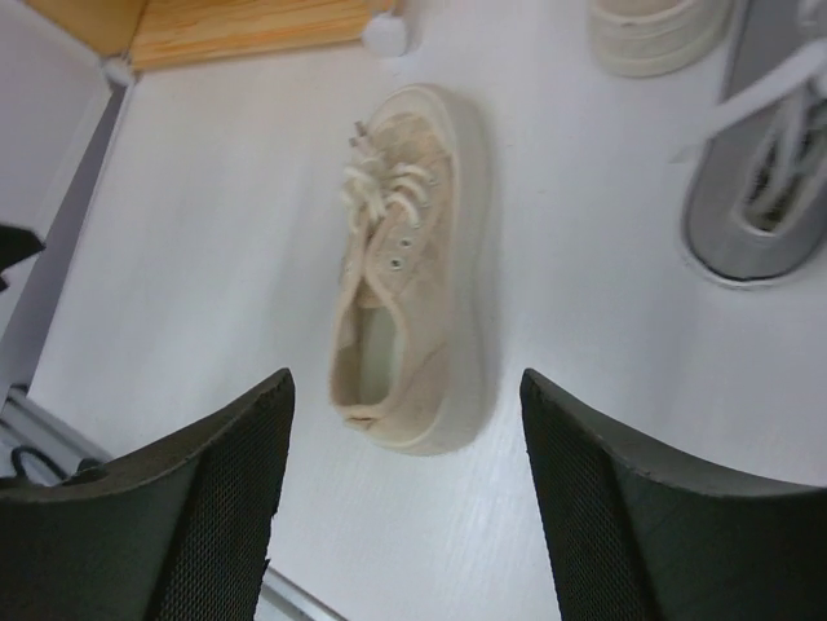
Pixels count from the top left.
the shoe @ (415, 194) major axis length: 23 centimetres.
